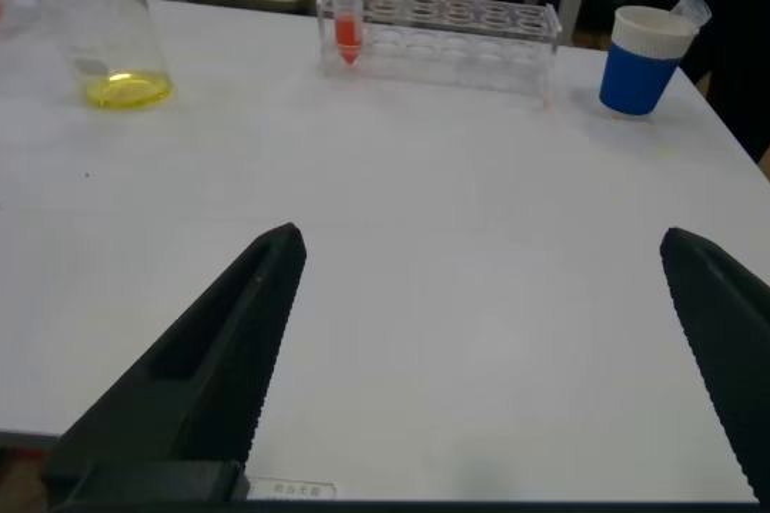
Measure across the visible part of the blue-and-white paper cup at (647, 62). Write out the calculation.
Physical size ≈ 6.2 cm
Endpoints: (609, 55), (674, 68)
Size in the image = √((674 − 609)² + (68 − 55)²) = 66 px
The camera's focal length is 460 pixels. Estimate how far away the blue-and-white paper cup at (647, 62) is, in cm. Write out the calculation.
Depth = focal length × physical size ÷ size in the image = 460 × 6.2 ÷ 66 = 43.2 cm
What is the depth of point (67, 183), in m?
0.333
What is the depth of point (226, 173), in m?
0.359
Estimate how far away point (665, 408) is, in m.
0.247
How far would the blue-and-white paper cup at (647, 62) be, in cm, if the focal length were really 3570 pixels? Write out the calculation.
Depth = focal length × physical size ÷ size in the image = 3570 × 6.2 ÷ 66 = 335.4 cm
